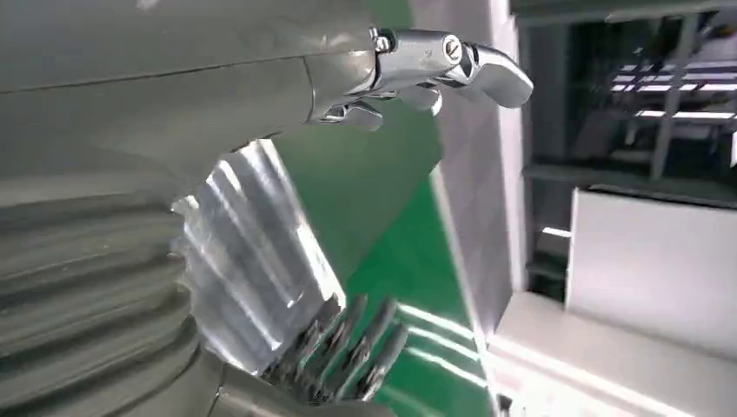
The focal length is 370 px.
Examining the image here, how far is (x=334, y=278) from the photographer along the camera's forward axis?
49.6 centimetres

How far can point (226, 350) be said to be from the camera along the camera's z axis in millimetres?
390
